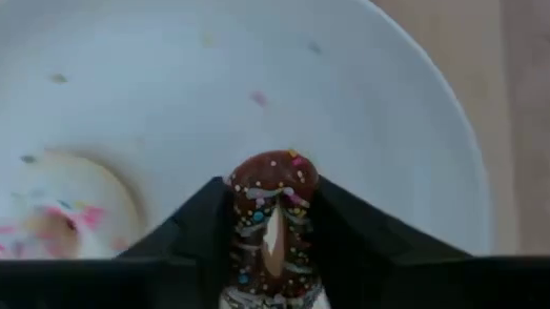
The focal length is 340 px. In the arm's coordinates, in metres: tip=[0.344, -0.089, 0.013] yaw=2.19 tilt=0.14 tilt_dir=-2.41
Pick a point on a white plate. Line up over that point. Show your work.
White plate: pixel (398, 88)
Where the gripper would land: (263, 182)
Offset right in the image ≈ 0.042 m
Offset up in the image ≈ 0.030 m
Image right, in the arm's axes = (cos(yaw), sin(yaw)) = (cos(2.19), sin(2.19)) = (-0.580, 0.814)
Image up, in the arm's axes = (-sin(yaw), cos(yaw)) = (-0.814, -0.580)
Move = offset right · image right + offset up · image up = 0.042 · (-0.580, 0.814) + 0.030 · (-0.814, -0.580) = (-0.049, 0.017) m
Target = tip + move = (0.344, -0.089) + (-0.049, 0.017) = (0.295, -0.072) m
Length of the move = √((-0.049)² + 0.017²) = 0.052 m
Lined up to begin with (within 0.02 m)? 0.052 ≥ 0.02, so no
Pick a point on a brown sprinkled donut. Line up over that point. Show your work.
Brown sprinkled donut: pixel (273, 192)
Where the gripper would land: (263, 182)
Offset right in the image ≈ 0.001 m
Offset up in the image ≈ 0.007 m, after correcting for the viewing angle (in raw pixels, the point is below the landing spot)
Image right, in the arm's axes = (cos(yaw), sin(yaw)) = (cos(2.19), sin(2.19)) = (-0.580, 0.814)
Image up, in the arm's axes = (-sin(yaw), cos(yaw)) = (-0.814, -0.580)
Move = offset right · image right + offset up · image up = 0.001 · (-0.580, 0.814) + 0.007 · (-0.814, -0.580) = (-0.006, -0.003) m
Target = tip + move = (0.344, -0.089) + (-0.006, -0.003) = (0.338, -0.092) m
Length of the move = √((-0.006)² + (-0.003)²) = 0.007 m
Lined up to begin with (within 0.02 m)? 0.007 < 0.02, so yes
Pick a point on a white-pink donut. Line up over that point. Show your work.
White-pink donut: pixel (61, 209)
Where the gripper would land: (263, 182)
Offset right in the image ≈ -0.068 m
Offset up in the image ≈ -0.011 m
Image right, in the arm's axes = (cos(yaw), sin(yaw)) = (cos(2.19), sin(2.19)) = (-0.580, 0.814)
Image up, in the arm's axes = (-sin(yaw), cos(yaw)) = (-0.814, -0.580)
Move = offset right · image right + offset up · image up = -0.068 · (-0.580, 0.814) + (-0.011) · (-0.814, -0.580) = (0.048, -0.049) m
Target = tip + move = (0.344, -0.089) + (0.048, -0.049) = (0.392, -0.138) m
Length of the move = √(0.048² + (-0.049)²) = 0.069 m
Lined up to begin with (within 0.02 m)? 0.069 ≥ 0.02, so no
